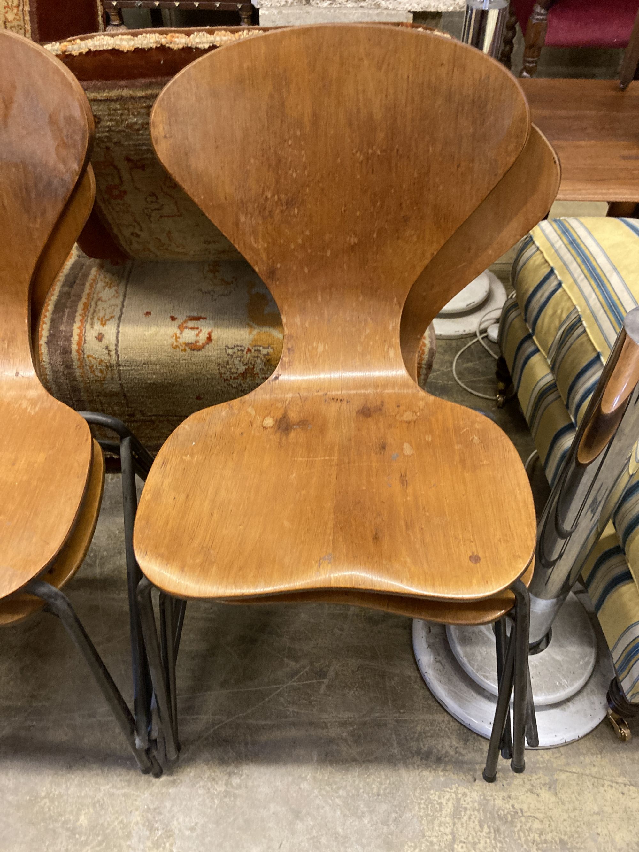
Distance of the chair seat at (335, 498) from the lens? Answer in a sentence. It's about 78.8 cm away.
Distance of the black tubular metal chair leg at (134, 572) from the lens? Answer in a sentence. It's about 89.4 cm away.
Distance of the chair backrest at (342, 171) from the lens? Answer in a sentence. It's about 85.5 cm away.
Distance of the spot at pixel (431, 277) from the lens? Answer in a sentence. It's about 91.2 cm away.
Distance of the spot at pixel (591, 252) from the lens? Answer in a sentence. It's about 107.4 cm away.
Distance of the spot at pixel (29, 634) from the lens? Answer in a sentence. It's about 109.5 cm away.
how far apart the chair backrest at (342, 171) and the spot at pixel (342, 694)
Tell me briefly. ~63.6 cm
